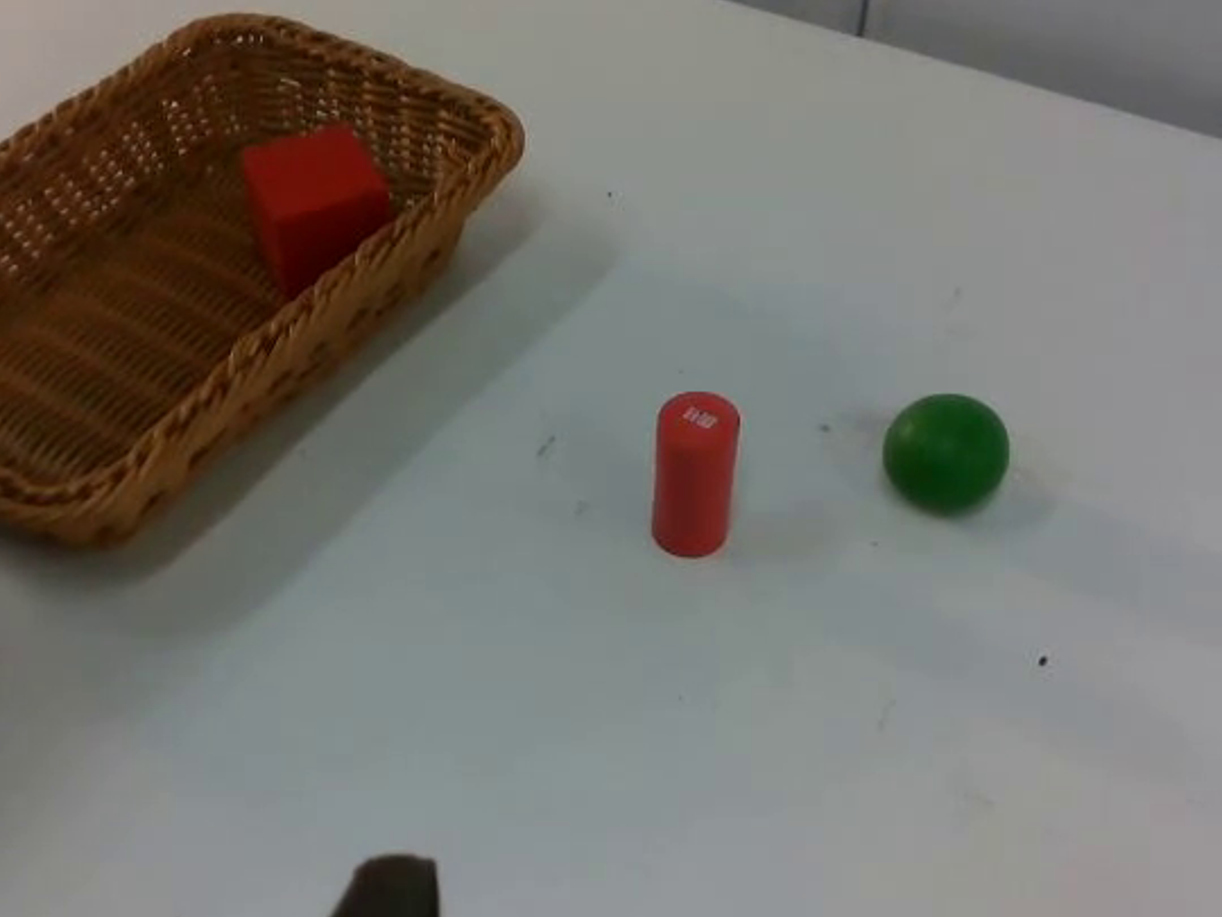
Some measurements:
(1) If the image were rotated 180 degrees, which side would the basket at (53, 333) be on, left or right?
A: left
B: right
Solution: B: right
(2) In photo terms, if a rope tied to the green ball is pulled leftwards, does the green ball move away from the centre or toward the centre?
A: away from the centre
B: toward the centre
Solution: B: toward the centre
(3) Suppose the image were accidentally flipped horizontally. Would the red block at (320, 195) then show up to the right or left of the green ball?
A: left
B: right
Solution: B: right
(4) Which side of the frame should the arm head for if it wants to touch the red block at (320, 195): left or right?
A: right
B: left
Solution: B: left
